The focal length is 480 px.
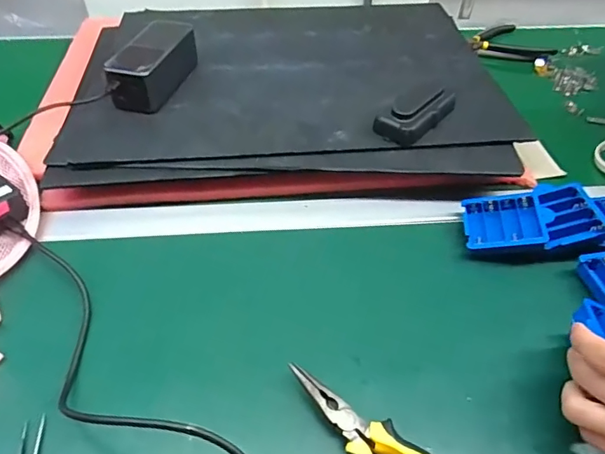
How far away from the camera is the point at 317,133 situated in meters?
0.51

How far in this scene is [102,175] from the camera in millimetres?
479

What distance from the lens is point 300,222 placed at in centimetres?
48.5

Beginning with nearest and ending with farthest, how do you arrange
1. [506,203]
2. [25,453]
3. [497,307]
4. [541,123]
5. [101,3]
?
[25,453], [497,307], [506,203], [541,123], [101,3]

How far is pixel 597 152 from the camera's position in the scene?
0.56 meters

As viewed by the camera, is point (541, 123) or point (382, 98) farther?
point (541, 123)

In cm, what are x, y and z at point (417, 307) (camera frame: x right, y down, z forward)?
(10.2, 7.1, 42.8)

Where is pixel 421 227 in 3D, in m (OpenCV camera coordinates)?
(0.118, 0.000, 0.478)

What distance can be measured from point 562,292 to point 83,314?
0.41 metres

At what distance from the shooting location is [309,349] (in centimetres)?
40.2

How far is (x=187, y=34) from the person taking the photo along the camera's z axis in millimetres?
570

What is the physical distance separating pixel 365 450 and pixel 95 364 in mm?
213

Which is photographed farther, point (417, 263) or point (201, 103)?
point (201, 103)

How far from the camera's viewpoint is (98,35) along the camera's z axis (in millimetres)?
694

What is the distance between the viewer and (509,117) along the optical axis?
0.53 metres

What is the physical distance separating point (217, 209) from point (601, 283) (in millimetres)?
359

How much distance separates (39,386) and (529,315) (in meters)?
0.39

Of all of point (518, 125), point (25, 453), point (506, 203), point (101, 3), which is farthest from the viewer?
point (101, 3)

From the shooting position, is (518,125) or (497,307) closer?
(497,307)

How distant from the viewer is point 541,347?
39.1 cm

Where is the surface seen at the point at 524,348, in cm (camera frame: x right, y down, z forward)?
(17.9, 9.8, 39.0)

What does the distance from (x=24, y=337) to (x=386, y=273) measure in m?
0.31

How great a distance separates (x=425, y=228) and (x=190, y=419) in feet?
0.91
